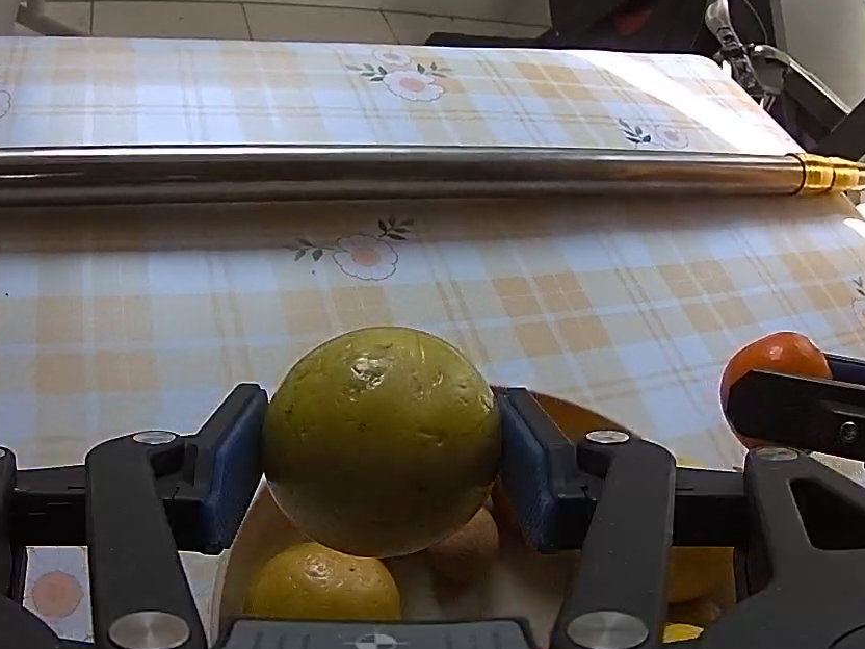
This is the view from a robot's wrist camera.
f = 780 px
Query: Would a ruler show the yellow-green round fruit near [383, 433] as wider than 0.028 m?
[1] No
[2] Yes
Result: 2
Query: Which is nearer in depth, the long metal pole near [152, 175] or the yellow fruit near [308, 578]?
[1] the yellow fruit
[2] the long metal pole
Result: 1
Query: How far does the yellow-green round fruit near [383, 433] lie from the point of view of this shot?
[1] 0.12 m
[2] 0.06 m
Result: 1
